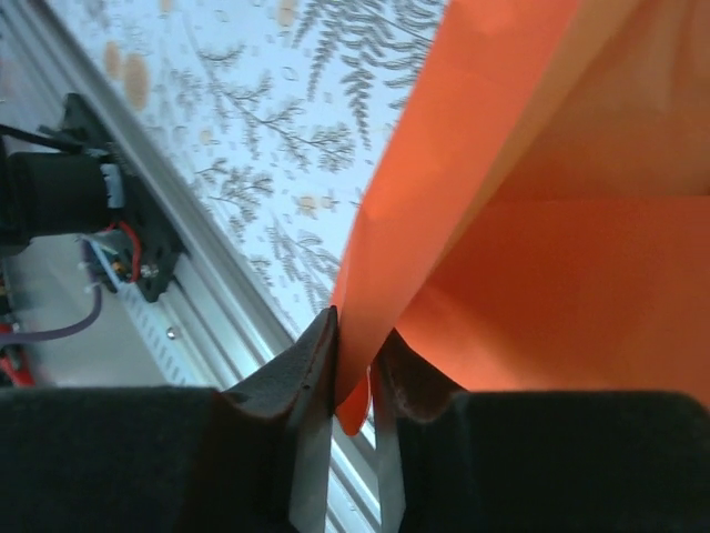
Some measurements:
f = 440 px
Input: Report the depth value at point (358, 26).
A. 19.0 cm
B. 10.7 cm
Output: A.
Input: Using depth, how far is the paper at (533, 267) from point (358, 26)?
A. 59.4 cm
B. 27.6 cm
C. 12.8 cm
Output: C.
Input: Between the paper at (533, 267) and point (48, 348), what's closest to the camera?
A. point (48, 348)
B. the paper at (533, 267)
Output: B.
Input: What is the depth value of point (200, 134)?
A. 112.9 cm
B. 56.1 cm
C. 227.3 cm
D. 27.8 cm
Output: D.
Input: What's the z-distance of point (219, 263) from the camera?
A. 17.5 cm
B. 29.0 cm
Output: B.
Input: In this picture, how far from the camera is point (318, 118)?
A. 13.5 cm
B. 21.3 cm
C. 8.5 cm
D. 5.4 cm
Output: B.
